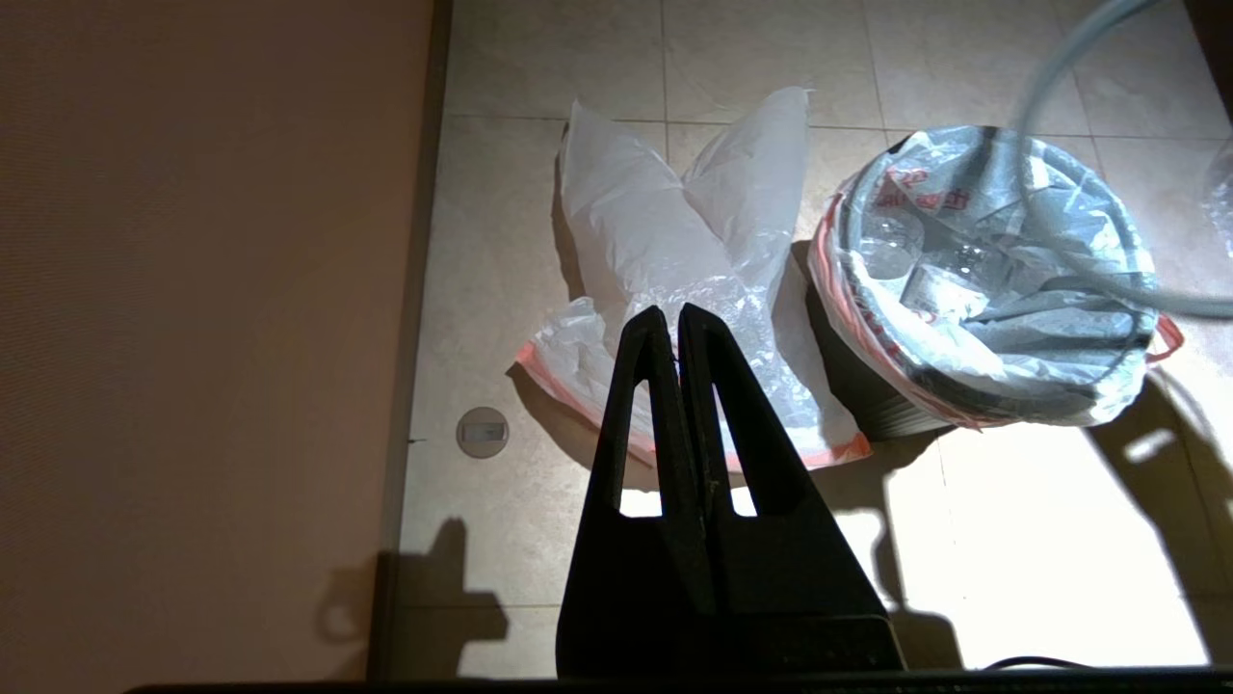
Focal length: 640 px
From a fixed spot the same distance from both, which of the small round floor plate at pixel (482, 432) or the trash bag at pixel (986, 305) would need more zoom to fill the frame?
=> the small round floor plate
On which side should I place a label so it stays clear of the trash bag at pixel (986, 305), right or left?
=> left
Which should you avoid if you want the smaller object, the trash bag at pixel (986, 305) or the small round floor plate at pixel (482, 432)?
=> the trash bag
